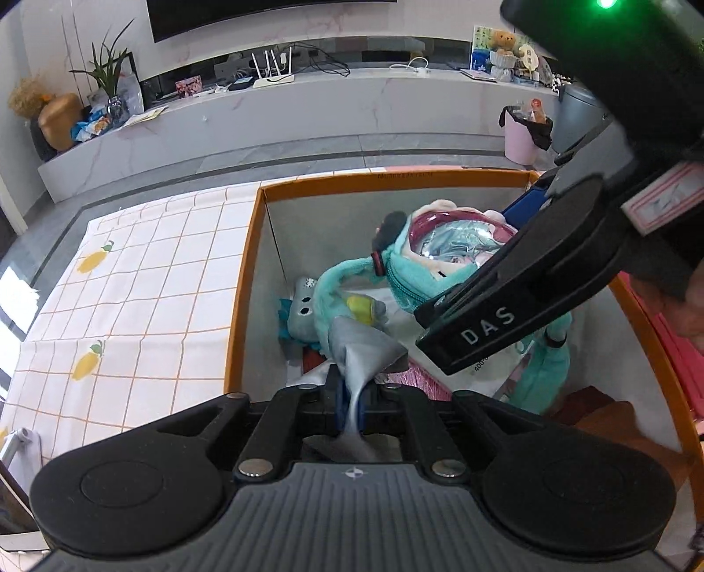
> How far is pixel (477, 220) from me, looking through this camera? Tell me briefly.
About 19.6 cm.
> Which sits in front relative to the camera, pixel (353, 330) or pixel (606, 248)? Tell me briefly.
Pixel (606, 248), by the look of it.
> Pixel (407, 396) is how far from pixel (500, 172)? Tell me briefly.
It comes to 20.2 cm.
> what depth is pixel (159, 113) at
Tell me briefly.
Looks like 124.5 cm.
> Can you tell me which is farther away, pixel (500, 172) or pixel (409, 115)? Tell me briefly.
Pixel (409, 115), it's more distant.
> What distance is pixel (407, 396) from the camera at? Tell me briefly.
Looks like 9.7 cm.
